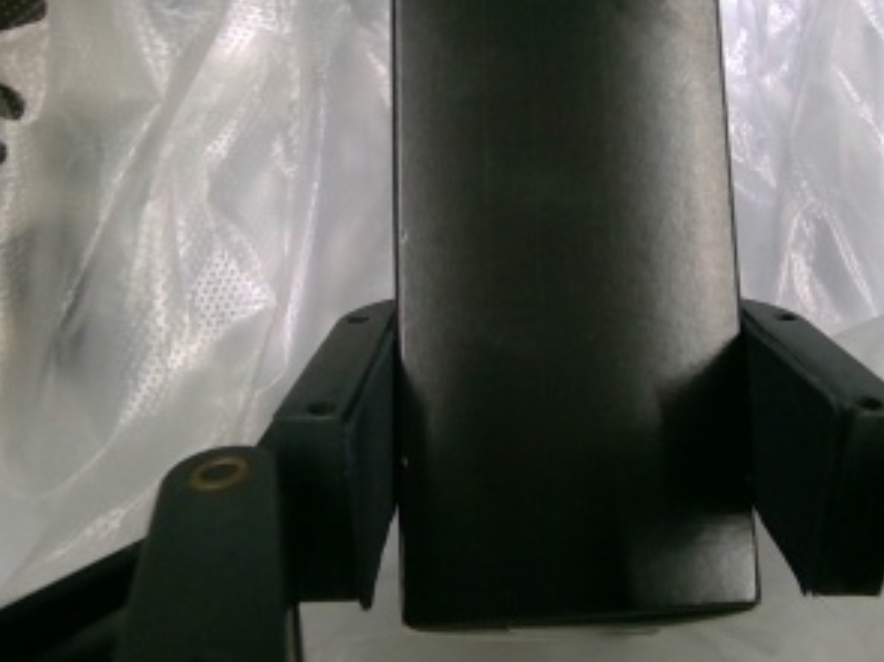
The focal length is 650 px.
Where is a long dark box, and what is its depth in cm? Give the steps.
Location: (570, 414)
Endpoints: (399, 286), (735, 278)
Size in pixels = sqrt((735 - 399)^2 + (286 - 278)^2) = 336 px
True size: about 4.6 cm
Depth = focal length * true size / size in pixels = 650 * 4.6 / 336 = 8.9 cm
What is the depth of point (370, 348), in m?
0.084
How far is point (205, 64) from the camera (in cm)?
12.1
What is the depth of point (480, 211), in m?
0.090
